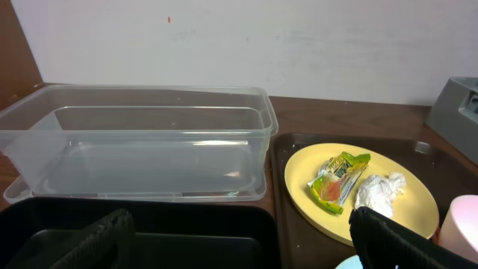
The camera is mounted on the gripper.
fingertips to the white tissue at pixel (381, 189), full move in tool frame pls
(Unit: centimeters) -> Right by 17.4 cm, then down by 12.0 cm, then forward by 16.8 cm.
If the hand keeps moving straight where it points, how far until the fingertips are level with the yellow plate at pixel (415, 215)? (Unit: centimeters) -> Around 14.8 cm.
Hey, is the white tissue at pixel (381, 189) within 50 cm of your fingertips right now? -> Yes.
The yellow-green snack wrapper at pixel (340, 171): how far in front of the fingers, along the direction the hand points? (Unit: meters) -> Around 0.224 m.
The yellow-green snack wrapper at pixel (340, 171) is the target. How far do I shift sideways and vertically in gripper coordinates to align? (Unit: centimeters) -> Right by 14.6 cm, then down by 13.2 cm.
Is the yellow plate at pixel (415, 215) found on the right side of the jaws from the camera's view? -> Yes.
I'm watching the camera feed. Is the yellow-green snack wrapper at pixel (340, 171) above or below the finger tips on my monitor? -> Above.
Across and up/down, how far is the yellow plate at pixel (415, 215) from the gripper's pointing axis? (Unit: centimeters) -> Right by 21.2 cm, then down by 14.4 cm.
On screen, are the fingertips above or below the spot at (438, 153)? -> Below.
